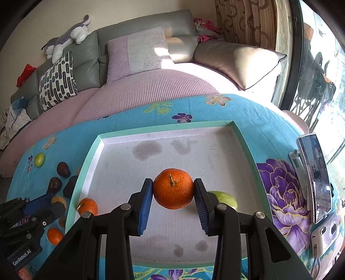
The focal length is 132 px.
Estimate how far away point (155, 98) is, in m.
0.420
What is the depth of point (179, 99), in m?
0.377
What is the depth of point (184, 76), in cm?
49.3
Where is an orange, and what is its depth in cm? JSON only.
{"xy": [173, 188], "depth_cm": 10.5}
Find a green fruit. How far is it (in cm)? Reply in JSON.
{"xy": [226, 199], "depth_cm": 13.7}
